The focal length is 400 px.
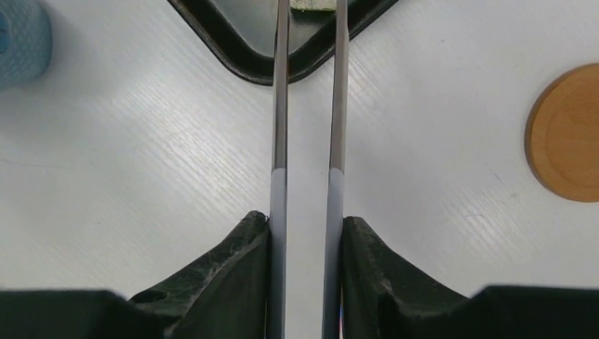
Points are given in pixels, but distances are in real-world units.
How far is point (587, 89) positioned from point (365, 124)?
13.9 cm

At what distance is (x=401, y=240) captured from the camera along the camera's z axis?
271 mm

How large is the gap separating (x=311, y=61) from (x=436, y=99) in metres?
0.08

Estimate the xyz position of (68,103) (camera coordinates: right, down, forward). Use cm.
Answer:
(-14.6, -4.2, 25.6)

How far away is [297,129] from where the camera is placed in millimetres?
256

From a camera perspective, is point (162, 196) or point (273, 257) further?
point (162, 196)

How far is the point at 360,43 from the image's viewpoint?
0.799 ft

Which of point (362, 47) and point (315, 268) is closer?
point (362, 47)

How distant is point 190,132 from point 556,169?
238mm

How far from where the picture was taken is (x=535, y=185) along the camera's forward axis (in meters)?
0.26

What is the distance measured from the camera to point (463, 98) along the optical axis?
0.817 feet

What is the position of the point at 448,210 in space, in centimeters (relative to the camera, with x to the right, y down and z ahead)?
(10.0, 2.8, 26.6)

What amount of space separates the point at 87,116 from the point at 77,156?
0.091 ft

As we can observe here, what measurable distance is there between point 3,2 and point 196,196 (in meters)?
0.14

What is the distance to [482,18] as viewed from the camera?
0.781 feet

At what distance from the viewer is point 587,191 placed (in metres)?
0.26

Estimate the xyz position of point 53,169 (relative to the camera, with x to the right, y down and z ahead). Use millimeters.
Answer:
(-161, 0, 266)

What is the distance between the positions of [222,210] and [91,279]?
10.7 centimetres

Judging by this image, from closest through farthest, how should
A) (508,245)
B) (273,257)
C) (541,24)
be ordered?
(273,257)
(541,24)
(508,245)

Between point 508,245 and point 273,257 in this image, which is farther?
point 508,245

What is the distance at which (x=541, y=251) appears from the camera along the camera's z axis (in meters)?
0.27

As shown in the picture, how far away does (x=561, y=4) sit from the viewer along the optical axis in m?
0.23

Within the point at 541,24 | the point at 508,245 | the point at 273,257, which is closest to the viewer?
the point at 273,257
